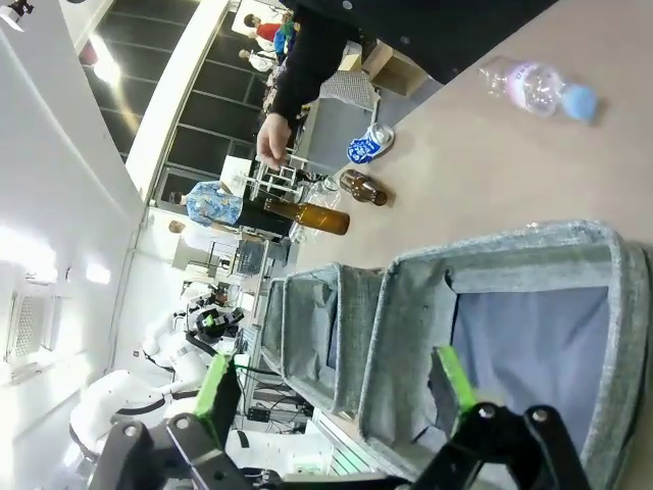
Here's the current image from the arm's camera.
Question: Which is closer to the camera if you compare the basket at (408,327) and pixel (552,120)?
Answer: pixel (552,120)

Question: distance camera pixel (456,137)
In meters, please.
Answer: 0.491 m

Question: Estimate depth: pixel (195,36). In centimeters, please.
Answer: 568.0 cm

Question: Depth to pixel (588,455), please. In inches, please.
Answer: 5.7 in

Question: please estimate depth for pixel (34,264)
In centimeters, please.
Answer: 232.3 cm

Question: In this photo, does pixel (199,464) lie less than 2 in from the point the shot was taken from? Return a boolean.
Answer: false

